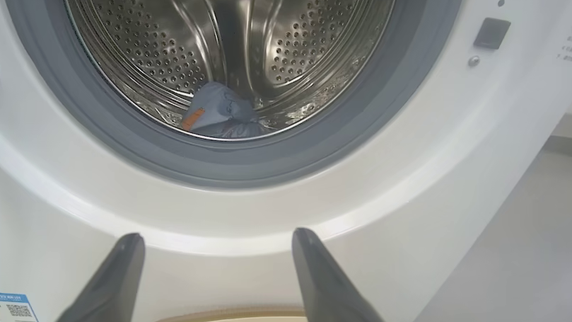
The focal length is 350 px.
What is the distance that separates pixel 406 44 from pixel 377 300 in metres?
0.311

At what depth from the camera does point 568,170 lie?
132.3 cm

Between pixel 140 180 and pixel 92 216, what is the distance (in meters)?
0.063

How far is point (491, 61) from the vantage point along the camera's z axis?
1.055ft

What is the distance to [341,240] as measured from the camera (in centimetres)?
38.0

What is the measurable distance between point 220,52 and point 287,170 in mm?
350

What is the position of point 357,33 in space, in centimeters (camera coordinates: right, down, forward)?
(11.9, -21.4, 64.5)

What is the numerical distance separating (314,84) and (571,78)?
0.397 meters

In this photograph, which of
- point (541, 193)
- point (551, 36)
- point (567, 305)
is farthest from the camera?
point (541, 193)

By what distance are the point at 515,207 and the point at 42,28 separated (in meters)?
1.140

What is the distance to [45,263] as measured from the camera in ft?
1.081

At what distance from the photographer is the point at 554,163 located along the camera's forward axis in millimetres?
1342

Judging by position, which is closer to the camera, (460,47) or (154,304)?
(460,47)

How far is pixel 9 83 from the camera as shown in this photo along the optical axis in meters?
0.253

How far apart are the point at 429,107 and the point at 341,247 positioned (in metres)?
0.162

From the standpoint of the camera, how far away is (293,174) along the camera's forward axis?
1.149 feet

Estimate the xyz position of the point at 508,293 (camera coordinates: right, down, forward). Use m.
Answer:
(0.442, 0.266, 0.732)

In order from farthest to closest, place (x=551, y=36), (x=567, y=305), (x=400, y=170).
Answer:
1. (x=567, y=305)
2. (x=400, y=170)
3. (x=551, y=36)

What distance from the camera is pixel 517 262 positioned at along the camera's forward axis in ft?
2.699

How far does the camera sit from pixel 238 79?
2.119 feet

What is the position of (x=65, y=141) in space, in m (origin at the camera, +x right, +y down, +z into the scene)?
(-0.195, -0.018, 0.286)

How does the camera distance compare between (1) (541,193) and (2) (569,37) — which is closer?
(2) (569,37)

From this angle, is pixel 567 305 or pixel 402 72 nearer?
pixel 402 72
